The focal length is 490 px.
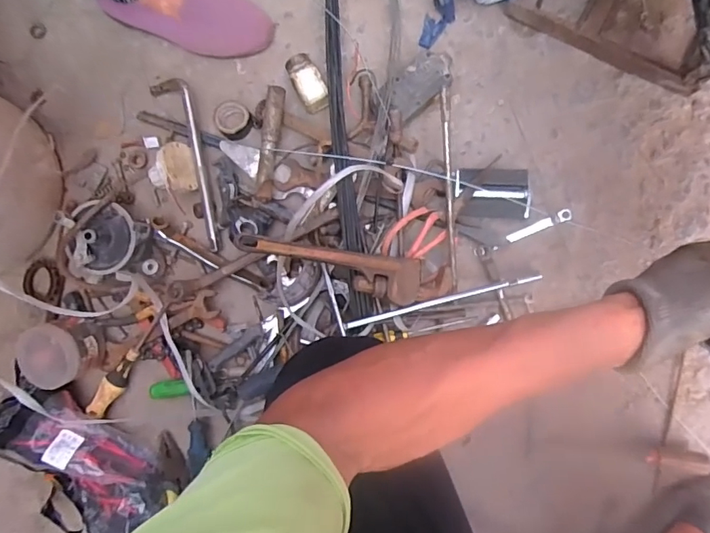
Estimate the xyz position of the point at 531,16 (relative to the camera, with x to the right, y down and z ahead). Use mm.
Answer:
(254, -359, 703)

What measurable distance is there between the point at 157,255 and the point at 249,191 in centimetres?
16.2

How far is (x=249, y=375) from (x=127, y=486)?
21.5 cm

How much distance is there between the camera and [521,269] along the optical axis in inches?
27.31

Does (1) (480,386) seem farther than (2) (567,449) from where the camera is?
No

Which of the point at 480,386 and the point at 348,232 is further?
the point at 348,232

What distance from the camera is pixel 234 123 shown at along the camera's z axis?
2.355 feet

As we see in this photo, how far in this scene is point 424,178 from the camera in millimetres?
678

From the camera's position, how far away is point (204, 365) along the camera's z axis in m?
0.671

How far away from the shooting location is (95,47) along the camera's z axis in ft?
2.412

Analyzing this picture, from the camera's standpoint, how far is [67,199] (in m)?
0.717

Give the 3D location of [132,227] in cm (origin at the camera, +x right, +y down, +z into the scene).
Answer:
(-30.1, -5.3, 66.0)

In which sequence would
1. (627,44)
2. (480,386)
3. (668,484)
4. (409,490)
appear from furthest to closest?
1. (627,44)
2. (668,484)
3. (409,490)
4. (480,386)

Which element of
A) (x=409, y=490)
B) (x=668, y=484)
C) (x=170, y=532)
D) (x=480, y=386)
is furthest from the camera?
(x=668, y=484)

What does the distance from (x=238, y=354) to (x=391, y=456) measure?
0.387 metres

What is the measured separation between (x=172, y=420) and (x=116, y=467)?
0.302 feet

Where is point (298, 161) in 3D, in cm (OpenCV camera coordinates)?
(-8.0, -14.8, 68.6)

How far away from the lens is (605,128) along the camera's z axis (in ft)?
2.298

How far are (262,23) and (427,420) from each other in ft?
2.052

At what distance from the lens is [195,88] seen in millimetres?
717

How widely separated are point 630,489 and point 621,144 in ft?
1.555

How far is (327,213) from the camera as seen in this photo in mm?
675

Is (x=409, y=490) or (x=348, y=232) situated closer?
(x=409, y=490)
